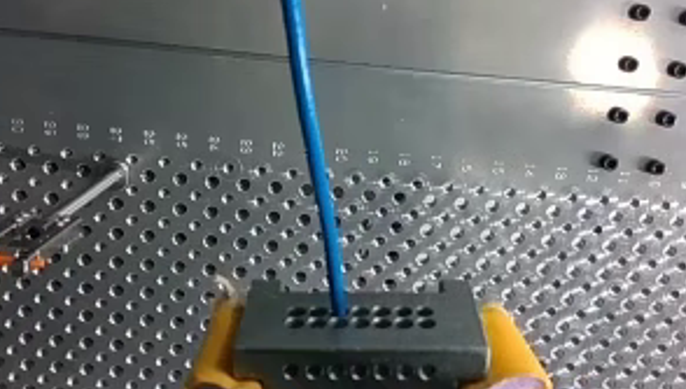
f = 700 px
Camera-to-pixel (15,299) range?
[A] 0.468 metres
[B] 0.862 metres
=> A
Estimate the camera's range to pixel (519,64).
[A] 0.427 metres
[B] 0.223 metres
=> A
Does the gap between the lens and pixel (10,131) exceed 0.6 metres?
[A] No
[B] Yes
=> A
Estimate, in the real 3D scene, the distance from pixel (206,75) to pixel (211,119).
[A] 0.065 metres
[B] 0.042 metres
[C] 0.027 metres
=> C
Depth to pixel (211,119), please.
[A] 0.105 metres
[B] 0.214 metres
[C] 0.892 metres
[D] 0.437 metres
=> D
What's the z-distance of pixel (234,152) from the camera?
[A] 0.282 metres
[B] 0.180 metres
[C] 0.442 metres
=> C
